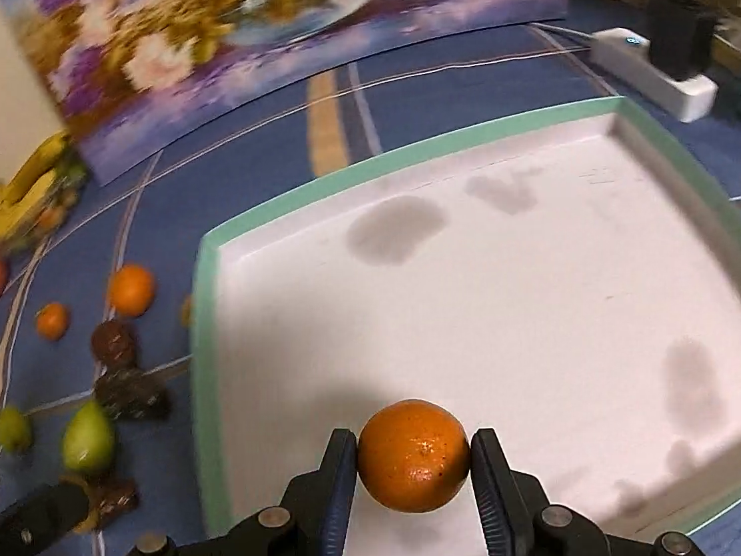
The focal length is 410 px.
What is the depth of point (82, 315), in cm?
27.4
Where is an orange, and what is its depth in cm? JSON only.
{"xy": [412, 459], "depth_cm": 10.6}
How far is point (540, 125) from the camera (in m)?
0.224
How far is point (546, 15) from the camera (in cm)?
32.6
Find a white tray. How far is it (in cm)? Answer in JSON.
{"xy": [550, 276], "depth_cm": 19.7}
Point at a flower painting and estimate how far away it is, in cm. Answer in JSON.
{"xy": [202, 38], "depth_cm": 29.3}
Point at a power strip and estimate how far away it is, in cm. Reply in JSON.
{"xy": [616, 50], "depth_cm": 25.0}
